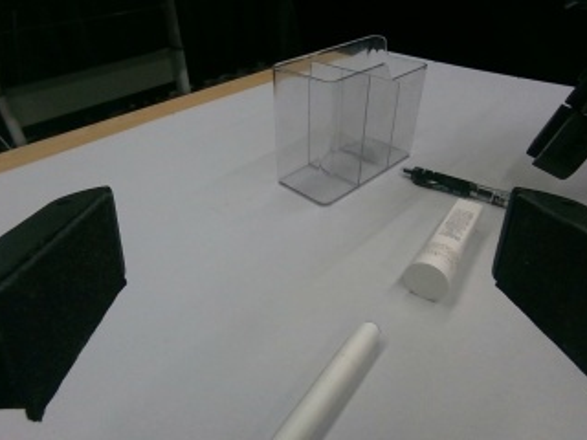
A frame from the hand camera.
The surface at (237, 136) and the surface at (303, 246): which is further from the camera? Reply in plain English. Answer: The surface at (237, 136), it's more distant.
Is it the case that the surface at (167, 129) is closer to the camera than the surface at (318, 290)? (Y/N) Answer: N
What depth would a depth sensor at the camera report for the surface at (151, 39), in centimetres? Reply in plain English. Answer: Looks like 185.3 cm.
